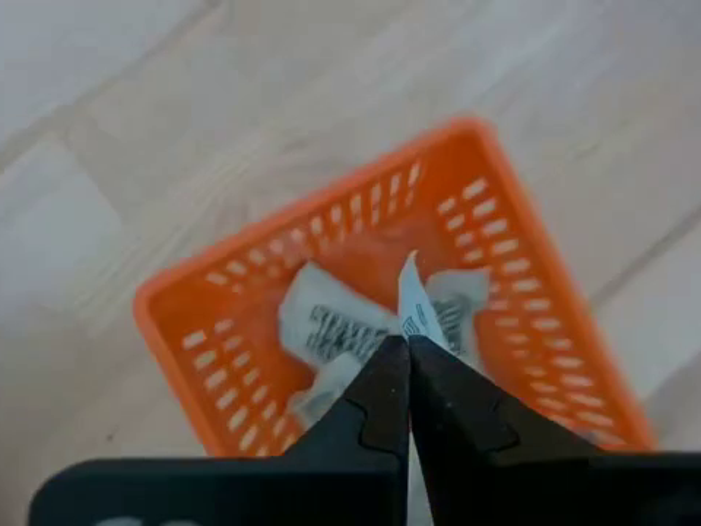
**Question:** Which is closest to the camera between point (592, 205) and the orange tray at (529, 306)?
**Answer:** Going with the orange tray at (529, 306).

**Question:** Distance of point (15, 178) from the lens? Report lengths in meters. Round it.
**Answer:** Point (15, 178) sits about 0.19 meters away.

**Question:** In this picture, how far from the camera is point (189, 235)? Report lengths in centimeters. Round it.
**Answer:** 19 centimeters.

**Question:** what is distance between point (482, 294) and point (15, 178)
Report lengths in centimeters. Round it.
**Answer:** I get 18 centimeters.

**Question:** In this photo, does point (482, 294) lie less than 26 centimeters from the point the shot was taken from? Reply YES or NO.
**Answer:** YES

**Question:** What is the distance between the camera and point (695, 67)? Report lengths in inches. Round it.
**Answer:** The depth is 8 inches.

